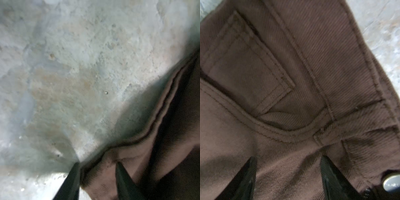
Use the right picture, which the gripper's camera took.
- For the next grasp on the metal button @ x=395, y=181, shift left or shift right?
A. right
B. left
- A
